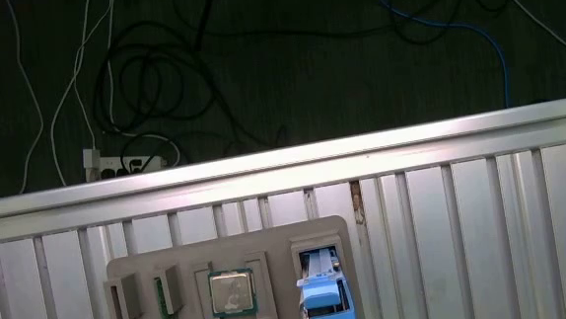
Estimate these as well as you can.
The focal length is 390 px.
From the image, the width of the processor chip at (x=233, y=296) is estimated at 3.5 centimetres.
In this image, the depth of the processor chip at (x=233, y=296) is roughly 31.9 centimetres.
